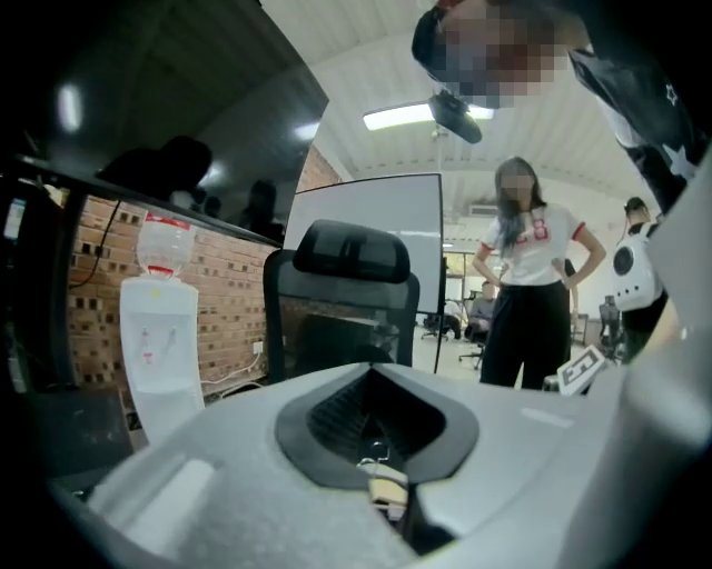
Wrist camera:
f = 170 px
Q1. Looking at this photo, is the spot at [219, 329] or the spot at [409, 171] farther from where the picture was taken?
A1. That's the spot at [409, 171].

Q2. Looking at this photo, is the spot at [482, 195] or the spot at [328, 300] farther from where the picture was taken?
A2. That's the spot at [482, 195].

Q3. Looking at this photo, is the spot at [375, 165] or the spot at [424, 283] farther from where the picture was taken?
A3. That's the spot at [375, 165].

